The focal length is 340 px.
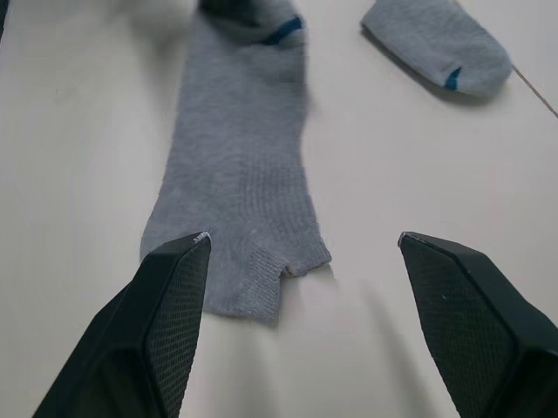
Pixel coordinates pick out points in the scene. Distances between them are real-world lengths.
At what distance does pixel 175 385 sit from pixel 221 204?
116 mm

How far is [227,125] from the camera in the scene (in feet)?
0.681

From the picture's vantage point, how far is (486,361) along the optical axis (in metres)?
0.063

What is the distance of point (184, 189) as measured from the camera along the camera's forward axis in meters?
0.182

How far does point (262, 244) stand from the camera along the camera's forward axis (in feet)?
0.560

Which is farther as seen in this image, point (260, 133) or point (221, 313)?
point (260, 133)

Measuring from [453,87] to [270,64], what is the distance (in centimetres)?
12.8

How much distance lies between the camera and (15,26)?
0.241m

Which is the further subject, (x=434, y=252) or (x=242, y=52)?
(x=242, y=52)

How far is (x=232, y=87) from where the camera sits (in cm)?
22.4

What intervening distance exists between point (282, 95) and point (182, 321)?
0.600 ft

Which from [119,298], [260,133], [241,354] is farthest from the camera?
[260,133]

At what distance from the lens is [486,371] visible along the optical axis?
63 mm

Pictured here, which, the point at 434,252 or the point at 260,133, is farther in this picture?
the point at 260,133

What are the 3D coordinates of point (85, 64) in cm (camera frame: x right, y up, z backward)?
(-12.9, 9.9, -22.8)

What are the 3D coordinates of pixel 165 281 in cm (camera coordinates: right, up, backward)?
(-2.2, -1.4, -6.8)

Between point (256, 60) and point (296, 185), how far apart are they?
10.4cm

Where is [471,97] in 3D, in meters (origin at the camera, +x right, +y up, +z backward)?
(0.141, 0.083, -0.245)

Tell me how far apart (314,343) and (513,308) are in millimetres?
110

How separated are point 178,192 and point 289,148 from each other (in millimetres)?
70

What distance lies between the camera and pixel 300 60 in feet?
0.778

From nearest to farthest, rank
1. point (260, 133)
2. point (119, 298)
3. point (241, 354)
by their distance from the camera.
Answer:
point (119, 298)
point (241, 354)
point (260, 133)

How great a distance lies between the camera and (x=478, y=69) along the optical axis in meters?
0.244
